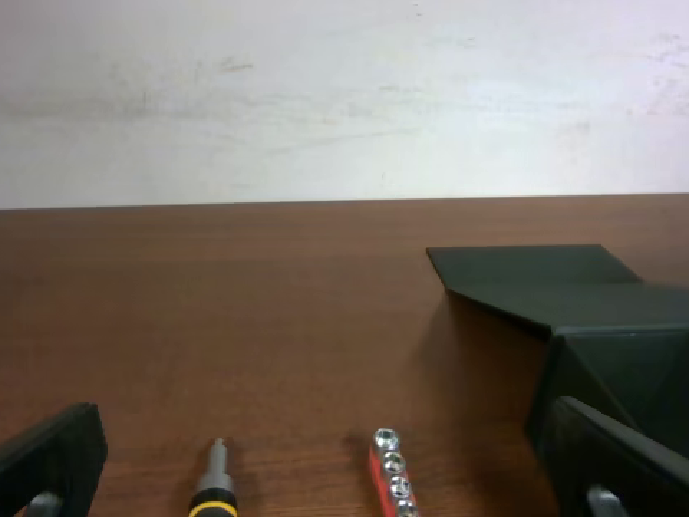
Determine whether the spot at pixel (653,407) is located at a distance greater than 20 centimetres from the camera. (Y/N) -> Y
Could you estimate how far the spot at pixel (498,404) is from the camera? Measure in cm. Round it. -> 34
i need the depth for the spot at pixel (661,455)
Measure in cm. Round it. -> 7
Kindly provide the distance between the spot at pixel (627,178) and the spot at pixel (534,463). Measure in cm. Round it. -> 55
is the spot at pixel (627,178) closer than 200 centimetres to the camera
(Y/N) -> Y
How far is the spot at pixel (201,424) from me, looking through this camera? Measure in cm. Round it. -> 31
